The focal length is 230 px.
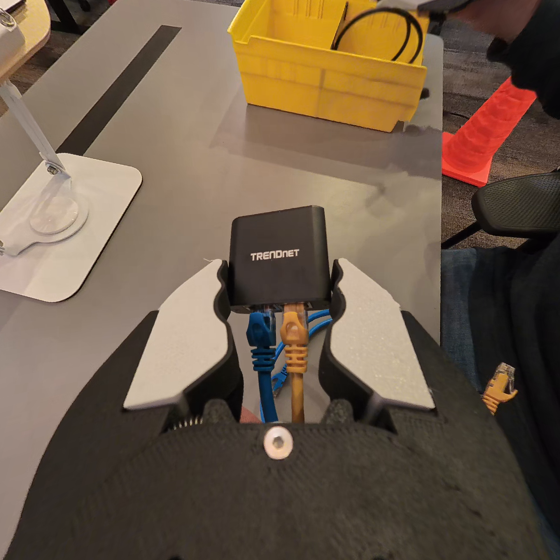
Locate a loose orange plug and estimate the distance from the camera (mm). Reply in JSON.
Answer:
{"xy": [500, 385], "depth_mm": 168}

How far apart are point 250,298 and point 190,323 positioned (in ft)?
0.115

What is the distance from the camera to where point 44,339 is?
27.9 cm

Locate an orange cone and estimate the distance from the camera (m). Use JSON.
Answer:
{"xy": [491, 127], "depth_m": 1.070}

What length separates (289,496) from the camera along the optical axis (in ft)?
0.138

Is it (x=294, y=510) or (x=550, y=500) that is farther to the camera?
(x=550, y=500)

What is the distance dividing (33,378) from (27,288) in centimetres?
11.4

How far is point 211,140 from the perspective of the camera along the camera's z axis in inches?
15.68

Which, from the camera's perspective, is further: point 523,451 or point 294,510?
point 523,451

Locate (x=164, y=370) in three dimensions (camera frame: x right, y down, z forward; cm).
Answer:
(-3.3, 2.6, 6.8)

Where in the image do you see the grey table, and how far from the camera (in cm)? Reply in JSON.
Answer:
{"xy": [169, 169], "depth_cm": 37.5}

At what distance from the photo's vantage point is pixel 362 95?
1.186 feet

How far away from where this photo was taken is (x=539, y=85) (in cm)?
31.4

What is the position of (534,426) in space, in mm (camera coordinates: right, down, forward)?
(245, 141, 226)

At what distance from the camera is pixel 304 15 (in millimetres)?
439

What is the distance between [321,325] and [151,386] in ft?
0.774

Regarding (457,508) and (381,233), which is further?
(381,233)

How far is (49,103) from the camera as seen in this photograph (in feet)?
1.400

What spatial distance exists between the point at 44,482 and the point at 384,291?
0.363 feet

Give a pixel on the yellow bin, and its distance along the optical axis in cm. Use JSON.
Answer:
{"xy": [327, 78], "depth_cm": 35.3}

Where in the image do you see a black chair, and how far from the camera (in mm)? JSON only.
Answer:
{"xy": [521, 209], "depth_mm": 271}

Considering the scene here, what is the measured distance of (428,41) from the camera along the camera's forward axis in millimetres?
509

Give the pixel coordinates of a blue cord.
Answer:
(262, 333)
